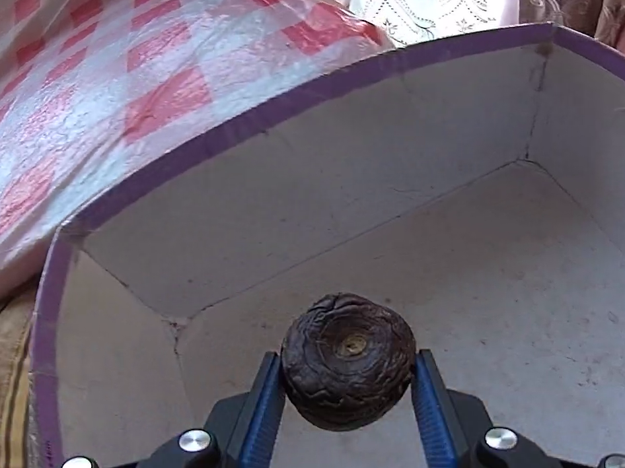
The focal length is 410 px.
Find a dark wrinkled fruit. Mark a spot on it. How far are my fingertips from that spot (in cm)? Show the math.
Where the fingertips would meet: pixel (353, 376), depth ≈ 12.9 cm
Dark wrinkled fruit: pixel (349, 352), depth ≈ 11.3 cm
Forward = object depth − fingertip depth = 11.3 − 12.9 = -1.6 cm
Right of the fingertips ≈ -0.1 cm
Down from the fingertips ≈ -1.2 cm
Total distance = √(forward² + right² + down²) = √((-1.6)² + (-0.1)² + (-1.2)²) = 2.0 cm
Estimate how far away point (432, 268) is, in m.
0.248
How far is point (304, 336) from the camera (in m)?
0.117
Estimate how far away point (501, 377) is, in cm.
20.5
